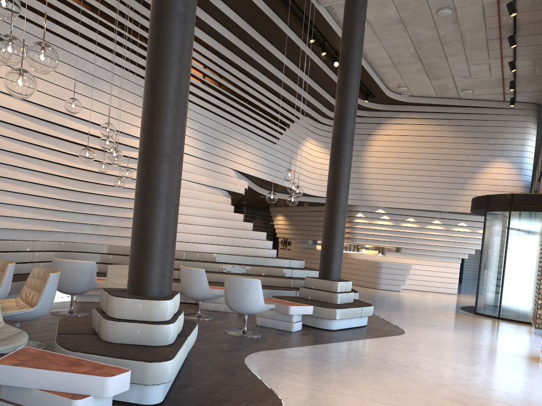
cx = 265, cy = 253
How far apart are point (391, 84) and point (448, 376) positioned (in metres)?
10.8

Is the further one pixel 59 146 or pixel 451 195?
pixel 451 195

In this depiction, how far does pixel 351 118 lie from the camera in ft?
25.1

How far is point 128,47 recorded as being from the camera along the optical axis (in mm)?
7965

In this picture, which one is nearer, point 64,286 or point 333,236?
point 64,286

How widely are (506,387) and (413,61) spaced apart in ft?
31.4

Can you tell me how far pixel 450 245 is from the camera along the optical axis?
52.3 feet

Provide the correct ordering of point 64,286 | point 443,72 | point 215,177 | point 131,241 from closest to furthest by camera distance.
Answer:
point 131,241 < point 64,286 < point 215,177 < point 443,72

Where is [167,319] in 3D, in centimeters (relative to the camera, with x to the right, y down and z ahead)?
(-79, 53, 376)

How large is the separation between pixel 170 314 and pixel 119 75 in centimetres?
559

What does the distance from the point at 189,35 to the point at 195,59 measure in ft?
20.6

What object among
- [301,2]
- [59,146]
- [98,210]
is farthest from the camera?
[301,2]

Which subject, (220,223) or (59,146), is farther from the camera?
(220,223)

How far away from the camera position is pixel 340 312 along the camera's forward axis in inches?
274

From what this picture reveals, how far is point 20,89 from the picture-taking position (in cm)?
263

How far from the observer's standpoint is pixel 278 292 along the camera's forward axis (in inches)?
340

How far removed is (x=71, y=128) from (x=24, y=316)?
3.92 m

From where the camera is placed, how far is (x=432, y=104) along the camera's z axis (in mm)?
14541

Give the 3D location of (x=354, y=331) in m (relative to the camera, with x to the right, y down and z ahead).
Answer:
(1.36, 1.20, 7.13)

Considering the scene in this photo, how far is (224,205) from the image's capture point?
10280mm

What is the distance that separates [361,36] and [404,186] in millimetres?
8064

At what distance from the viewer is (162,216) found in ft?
12.6

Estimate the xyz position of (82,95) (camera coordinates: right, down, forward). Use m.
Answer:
(-2.83, -2.44, 7.21)
